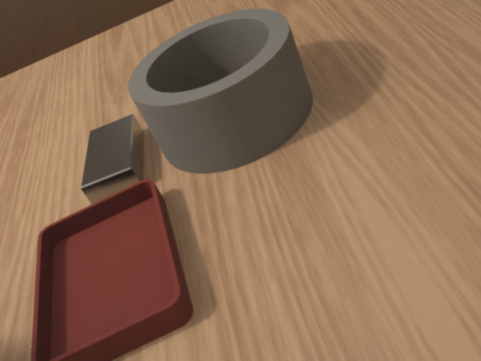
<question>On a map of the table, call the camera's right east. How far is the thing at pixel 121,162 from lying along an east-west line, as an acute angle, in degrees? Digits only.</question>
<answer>82</answer>
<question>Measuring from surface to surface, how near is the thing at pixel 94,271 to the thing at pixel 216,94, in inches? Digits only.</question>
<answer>0.9</answer>
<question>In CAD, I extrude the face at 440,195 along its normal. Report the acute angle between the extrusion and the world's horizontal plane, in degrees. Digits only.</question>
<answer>90</answer>
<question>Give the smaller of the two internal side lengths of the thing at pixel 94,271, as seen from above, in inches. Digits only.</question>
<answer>2.6</answer>
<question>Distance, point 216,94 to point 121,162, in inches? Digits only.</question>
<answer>3.2</answer>
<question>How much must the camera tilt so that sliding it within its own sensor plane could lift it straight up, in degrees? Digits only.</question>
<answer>36</answer>
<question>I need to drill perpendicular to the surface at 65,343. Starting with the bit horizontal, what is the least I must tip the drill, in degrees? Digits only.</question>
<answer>90</answer>
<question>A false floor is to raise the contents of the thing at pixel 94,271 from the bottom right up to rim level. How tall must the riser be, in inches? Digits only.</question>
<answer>0.5</answer>
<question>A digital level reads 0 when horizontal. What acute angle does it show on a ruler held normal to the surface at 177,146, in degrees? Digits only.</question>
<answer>0</answer>
